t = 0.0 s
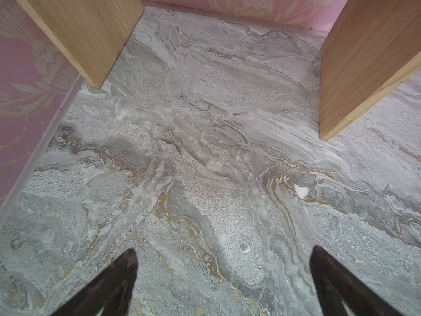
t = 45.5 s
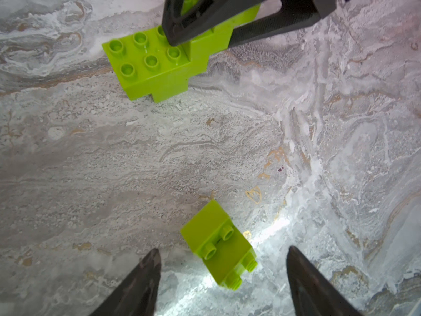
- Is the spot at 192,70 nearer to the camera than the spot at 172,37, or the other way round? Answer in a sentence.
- That would be the spot at 172,37.
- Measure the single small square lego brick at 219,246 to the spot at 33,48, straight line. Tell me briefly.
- About 20.4 cm.
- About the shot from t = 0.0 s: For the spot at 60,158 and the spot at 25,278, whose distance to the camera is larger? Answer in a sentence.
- The spot at 60,158 is farther.
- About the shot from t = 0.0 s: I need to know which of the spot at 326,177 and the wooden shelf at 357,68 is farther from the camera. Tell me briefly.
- Farther: the spot at 326,177
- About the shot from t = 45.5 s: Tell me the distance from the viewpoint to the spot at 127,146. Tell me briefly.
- 15.2 cm from the camera.
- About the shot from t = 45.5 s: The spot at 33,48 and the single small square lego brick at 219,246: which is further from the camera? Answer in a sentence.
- The spot at 33,48 sits farther back.
